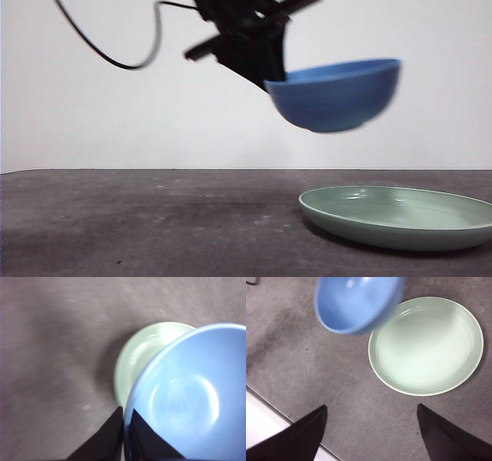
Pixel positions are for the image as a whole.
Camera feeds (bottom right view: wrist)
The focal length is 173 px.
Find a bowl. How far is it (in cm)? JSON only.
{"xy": [355, 301], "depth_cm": 32.5}
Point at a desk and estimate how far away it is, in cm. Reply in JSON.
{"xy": [261, 423], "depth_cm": 38.5}
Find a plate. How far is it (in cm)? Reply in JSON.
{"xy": [426, 346], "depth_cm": 33.4}
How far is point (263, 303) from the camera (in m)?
0.545
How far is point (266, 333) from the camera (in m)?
0.489
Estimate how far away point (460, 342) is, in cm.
31.5
